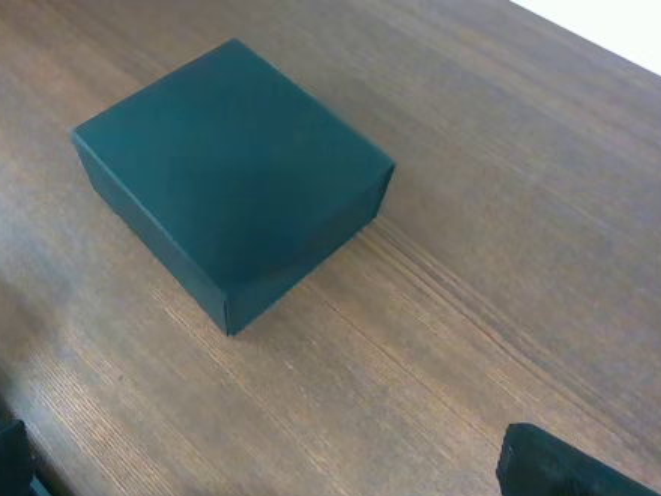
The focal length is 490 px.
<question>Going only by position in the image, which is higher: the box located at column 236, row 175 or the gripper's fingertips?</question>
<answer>The box located at column 236, row 175.</answer>
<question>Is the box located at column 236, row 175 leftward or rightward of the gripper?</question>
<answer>Left.</answer>
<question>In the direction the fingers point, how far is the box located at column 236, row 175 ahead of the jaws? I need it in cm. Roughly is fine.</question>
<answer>31 cm.</answer>
